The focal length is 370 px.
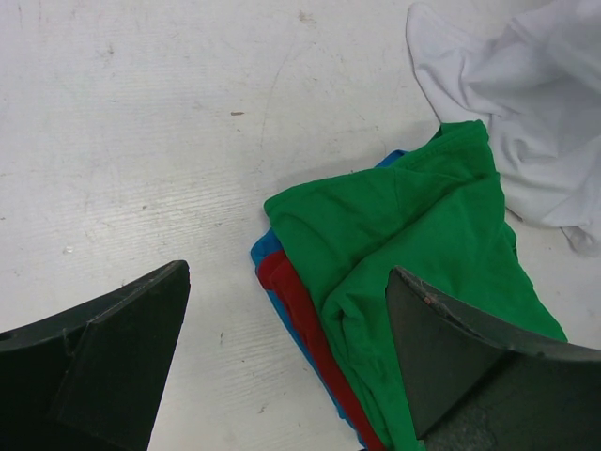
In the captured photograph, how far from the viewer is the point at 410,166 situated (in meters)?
0.309

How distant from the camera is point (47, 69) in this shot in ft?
1.040

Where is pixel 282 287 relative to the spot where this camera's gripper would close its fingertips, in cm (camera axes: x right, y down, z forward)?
(-0.8, 2.9, 15.2)

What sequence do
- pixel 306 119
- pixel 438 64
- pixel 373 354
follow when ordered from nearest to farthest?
pixel 373 354 < pixel 306 119 < pixel 438 64

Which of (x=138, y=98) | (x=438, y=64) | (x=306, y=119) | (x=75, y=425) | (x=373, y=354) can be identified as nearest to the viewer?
(x=75, y=425)

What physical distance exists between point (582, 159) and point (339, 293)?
12.91 inches

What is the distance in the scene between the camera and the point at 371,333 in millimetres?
290

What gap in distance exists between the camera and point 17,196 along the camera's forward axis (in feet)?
0.997

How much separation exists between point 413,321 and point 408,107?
1.126 feet

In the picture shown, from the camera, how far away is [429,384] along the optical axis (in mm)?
99

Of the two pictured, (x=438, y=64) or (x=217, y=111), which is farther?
(x=438, y=64)

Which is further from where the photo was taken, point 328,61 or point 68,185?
point 328,61

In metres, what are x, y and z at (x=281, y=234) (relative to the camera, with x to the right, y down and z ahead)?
(-0.015, 0.004, 0.312)

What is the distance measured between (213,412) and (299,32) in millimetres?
377

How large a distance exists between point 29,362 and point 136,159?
0.297m

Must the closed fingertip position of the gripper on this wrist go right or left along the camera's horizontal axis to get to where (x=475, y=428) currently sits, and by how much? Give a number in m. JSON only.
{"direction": "right", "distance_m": 0.041}

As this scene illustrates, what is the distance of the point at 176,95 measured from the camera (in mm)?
342

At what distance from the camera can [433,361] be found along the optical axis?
0.096 meters

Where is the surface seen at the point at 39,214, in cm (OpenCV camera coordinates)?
(-21.7, -1.3, 30.7)

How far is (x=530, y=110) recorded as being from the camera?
1.309 ft

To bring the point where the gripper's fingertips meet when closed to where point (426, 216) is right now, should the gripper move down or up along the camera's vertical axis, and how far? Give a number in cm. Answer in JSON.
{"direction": "up", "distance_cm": 2.8}

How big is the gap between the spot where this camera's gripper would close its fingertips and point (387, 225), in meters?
0.175

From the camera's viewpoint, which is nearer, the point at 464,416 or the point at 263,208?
the point at 464,416

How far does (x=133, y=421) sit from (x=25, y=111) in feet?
1.047

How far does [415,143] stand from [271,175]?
165 mm

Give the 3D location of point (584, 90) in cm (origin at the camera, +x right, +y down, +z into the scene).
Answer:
(28.3, -13.7, 36.1)

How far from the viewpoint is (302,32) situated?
14.93 inches
